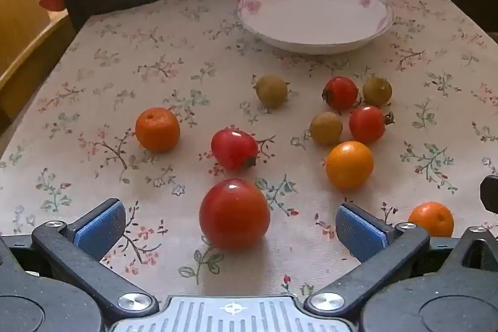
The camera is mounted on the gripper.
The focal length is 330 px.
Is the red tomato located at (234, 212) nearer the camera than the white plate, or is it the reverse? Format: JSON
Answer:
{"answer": "red tomato"}
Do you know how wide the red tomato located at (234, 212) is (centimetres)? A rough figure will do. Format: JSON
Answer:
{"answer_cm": 4}
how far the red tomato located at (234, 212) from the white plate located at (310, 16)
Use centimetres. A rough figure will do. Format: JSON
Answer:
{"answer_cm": 30}
